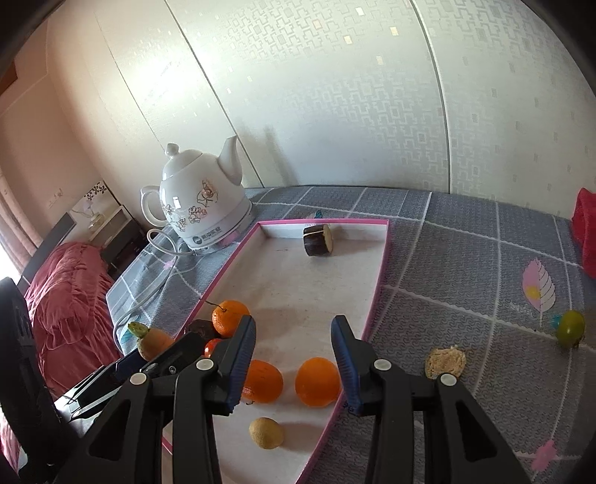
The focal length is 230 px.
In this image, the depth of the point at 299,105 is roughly 0.30 m.
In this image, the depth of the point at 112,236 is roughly 1.83 m.
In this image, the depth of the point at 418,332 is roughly 0.16 m.
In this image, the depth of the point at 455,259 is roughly 0.19 m.
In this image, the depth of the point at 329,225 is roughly 0.27 m.
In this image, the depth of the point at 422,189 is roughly 0.29 m.
